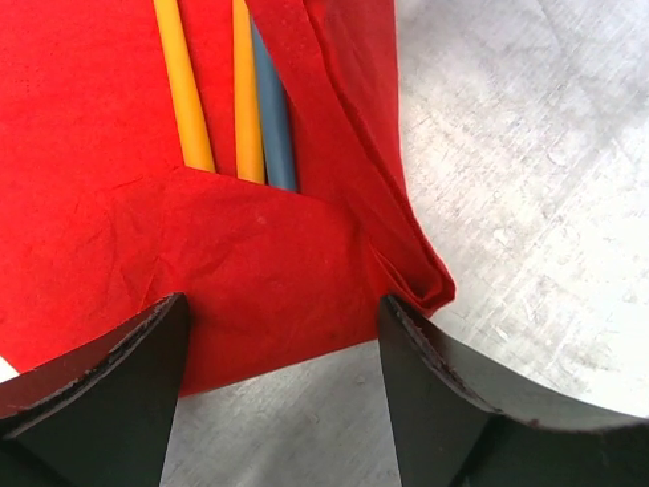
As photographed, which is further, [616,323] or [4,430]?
[616,323]

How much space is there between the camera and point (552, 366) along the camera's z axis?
0.511 feet

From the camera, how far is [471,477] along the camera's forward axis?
0.230 ft

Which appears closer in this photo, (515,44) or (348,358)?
(348,358)

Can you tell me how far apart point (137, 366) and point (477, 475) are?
6.6 centimetres

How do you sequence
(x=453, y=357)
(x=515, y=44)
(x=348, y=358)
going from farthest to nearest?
(x=515, y=44)
(x=348, y=358)
(x=453, y=357)

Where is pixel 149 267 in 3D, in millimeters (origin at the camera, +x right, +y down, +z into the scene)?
(-52, 7, 153)

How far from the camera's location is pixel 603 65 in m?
0.18

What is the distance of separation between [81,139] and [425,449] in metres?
0.14

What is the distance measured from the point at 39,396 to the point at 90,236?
0.09 metres

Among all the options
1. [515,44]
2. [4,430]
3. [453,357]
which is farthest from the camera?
[515,44]

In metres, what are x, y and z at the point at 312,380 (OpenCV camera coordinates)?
(-0.004, 0.039, 0.151)

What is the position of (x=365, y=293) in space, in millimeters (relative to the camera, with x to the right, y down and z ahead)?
(12, 15, 153)

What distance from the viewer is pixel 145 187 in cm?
15.9

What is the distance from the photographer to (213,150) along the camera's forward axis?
0.533ft

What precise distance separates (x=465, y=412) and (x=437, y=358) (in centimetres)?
2.3

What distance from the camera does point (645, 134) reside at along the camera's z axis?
0.17 m

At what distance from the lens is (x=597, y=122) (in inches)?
6.88

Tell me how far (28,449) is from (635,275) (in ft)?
0.55

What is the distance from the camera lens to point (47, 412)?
68 mm

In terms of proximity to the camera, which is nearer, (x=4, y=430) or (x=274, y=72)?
(x=4, y=430)

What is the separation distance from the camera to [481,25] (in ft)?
0.59

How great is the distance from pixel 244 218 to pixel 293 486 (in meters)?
0.08
